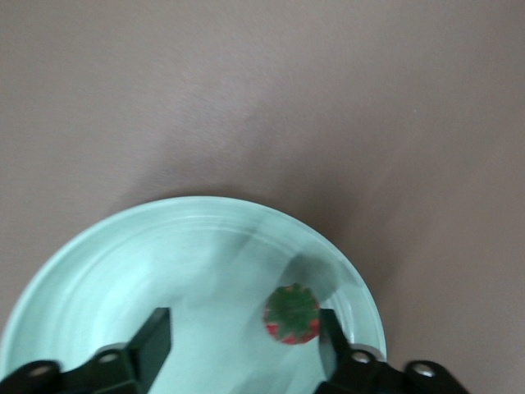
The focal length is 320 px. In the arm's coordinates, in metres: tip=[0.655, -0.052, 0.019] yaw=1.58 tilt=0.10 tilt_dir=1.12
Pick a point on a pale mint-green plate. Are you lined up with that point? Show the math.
Pale mint-green plate: at (207, 258)
Going straight down, the gripper lands at: (244, 304)
Error right in the picture ≈ -0.020 m
Error up in the picture ≈ 0.028 m
Picture right, in the arm's axes = (cos(yaw), sin(yaw)) = (cos(1.58), sin(1.58)) = (-0.009, 1.000)
Picture up, in the arm's axes = (-sin(yaw), cos(yaw)) = (-1.000, -0.009)
Move = error right × picture right + error up × picture up = -0.020 × (-0.009, 1.000) + 0.028 × (-1.000, -0.009) = (-0.028, -0.020) m
Target = tip + move = (0.655, -0.052) + (-0.028, -0.020) = (0.627, -0.072) m
Distance to move = √((-0.028)² + (-0.020)²) = 0.034 m
Lined up (within 0.02 m)? 0.034 ≥ 0.02, so no
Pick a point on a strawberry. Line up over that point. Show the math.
Strawberry: at (290, 318)
Going straight down, the gripper lands at: (244, 304)
Error right in the picture ≈ 0.025 m
Error up in the picture ≈ -0.003 m
Picture right, in the arm's axes = (cos(yaw), sin(yaw)) = (cos(1.58), sin(1.58)) = (-0.009, 1.000)
Picture up, in the arm's axes = (-sin(yaw), cos(yaw)) = (-1.000, -0.009)
Move = error right × picture right + error up × picture up = 0.025 × (-0.009, 1.000) + (-0.003) × (-1.000, -0.009) = (0.003, 0.025) m
Target = tip + move = (0.655, -0.052) + (0.003, 0.025) = (0.658, -0.027) m
Distance to move = √(0.003² + 0.025²) = 0.025 m
Lined up before the move (within 0.02 m)? 0.025 ≥ 0.02, so no
